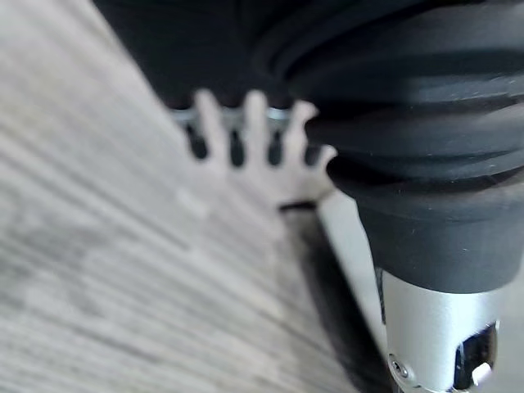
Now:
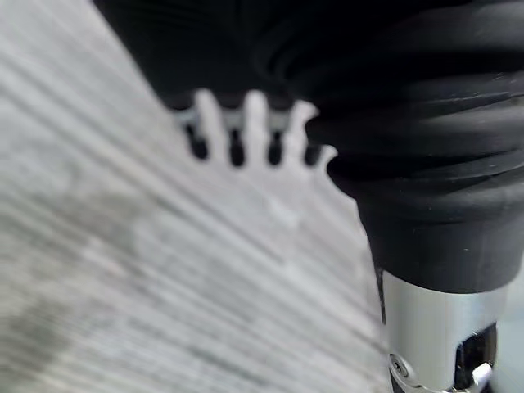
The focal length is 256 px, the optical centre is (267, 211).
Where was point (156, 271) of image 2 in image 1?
[39, 252]
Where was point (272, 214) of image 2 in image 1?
[178, 204]
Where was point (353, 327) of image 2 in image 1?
[261, 309]
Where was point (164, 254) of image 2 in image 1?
[50, 236]
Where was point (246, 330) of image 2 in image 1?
[140, 310]
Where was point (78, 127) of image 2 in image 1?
out of view
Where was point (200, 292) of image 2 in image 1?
[88, 273]
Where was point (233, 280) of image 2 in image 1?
[129, 263]
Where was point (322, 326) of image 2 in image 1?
[227, 307]
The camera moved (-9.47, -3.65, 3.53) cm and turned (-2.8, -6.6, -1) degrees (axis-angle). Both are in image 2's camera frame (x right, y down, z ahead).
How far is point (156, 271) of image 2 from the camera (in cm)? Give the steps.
In image 1: (39, 252)
Lens distortion: small
With the camera's turn undone = (39, 252) rotated by (2.8, 6.6, 1) degrees = (88, 233)
Disparity in x = 88 - 156 = -68 px
Pixels from centre = 88 - 267 = -179 px
Depth = (focal length × move right - pixels from centre × move ahead) / disparity = (256 × (-9.47) - (-179) × 3.53) / (-68) = (-2424.32 - (-631.87)) / (-68) = -1792.45 / (-68) = 26.4 cm
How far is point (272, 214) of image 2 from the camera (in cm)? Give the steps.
In image 1: (178, 204)
Lens distortion: small
With the camera's turn undone = (178, 204) rotated by (2.8, 6.6, 1) degrees = (210, 191)
Disparity in x = 210 - 272 = -62 px
Pixels from centre = 210 - 267 = -57 px
Depth = (focal length × move right - pixels from centre × move ahead) / disparity = (256 × (-9.47) - (-57) × 3.53) / (-62) = (-2424.32 - (-201.21)) / (-62) = -2223.11 / (-62) = 35.9 cm
